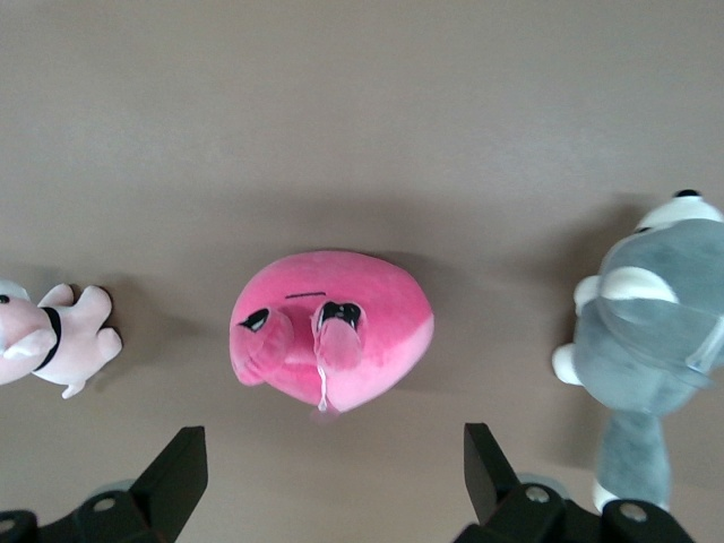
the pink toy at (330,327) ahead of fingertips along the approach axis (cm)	13
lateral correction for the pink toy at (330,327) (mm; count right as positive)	-11
